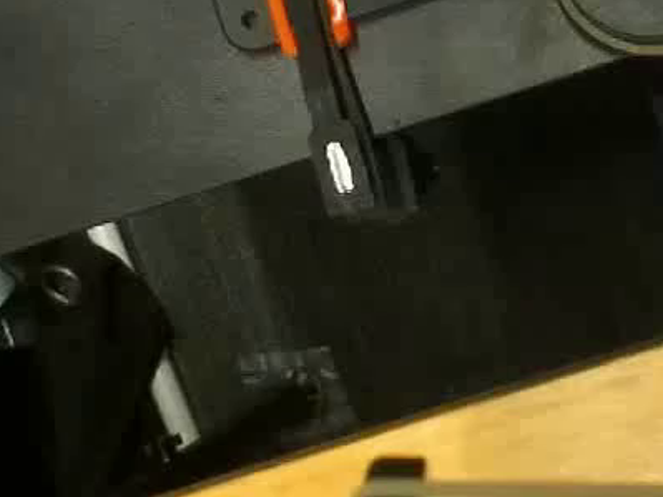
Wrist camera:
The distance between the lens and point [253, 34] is 53.0 cm.
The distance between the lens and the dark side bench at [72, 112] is 56.1 cm.
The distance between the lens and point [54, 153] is 56.5 cm.
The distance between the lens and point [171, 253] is 136.2 cm.
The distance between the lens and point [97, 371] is 93.2 cm.
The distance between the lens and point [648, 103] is 121.3 cm.
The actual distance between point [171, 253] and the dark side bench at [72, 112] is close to 80.6 cm.
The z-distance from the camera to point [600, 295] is 124.4 cm.
